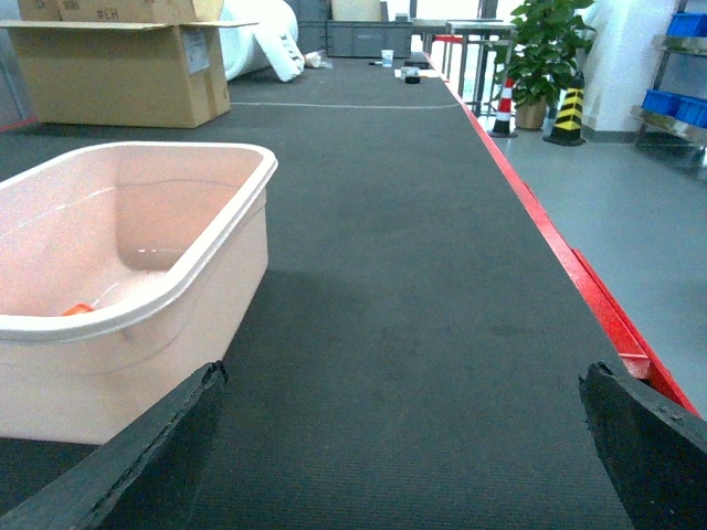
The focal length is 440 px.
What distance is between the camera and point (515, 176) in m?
0.89

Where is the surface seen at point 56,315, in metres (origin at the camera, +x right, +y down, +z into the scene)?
(-0.304, 0.041, 0.439)

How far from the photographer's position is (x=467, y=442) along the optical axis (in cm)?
34.3

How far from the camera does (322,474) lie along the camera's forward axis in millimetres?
322

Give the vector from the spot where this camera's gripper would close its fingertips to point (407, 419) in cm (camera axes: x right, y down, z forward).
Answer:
(2.8, 9.5, 26.0)

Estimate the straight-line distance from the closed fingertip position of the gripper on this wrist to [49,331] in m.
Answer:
0.20

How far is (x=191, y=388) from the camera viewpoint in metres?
0.09

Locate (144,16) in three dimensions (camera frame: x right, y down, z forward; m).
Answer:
(-0.531, -0.633, 1.075)

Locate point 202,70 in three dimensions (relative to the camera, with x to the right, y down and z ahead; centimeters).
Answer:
(-43.3, -55.8, 120.2)

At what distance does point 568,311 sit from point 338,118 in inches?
39.96

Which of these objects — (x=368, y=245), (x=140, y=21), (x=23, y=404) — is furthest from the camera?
(x=140, y=21)

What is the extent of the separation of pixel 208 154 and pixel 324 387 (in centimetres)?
29.0

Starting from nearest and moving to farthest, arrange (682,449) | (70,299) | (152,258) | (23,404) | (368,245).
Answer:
(682,449), (23,404), (70,299), (152,258), (368,245)

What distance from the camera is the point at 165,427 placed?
0.08m

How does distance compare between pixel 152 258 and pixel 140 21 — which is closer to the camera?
pixel 152 258

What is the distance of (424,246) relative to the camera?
626 mm

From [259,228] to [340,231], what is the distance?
0.21m

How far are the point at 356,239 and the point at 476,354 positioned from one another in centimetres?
28.1

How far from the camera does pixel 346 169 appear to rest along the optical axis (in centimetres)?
91.5

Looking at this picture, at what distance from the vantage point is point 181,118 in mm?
1176

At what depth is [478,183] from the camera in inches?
33.51

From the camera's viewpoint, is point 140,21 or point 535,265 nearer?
point 535,265

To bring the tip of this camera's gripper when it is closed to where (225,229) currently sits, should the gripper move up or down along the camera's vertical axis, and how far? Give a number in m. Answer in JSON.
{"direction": "up", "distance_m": 0.057}

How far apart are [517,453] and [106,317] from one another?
0.968ft

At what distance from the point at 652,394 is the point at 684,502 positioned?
0.060 feet

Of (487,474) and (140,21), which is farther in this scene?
(140,21)

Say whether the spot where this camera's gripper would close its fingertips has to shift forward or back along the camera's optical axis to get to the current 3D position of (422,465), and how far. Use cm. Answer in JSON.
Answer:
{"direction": "forward", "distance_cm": 22.6}
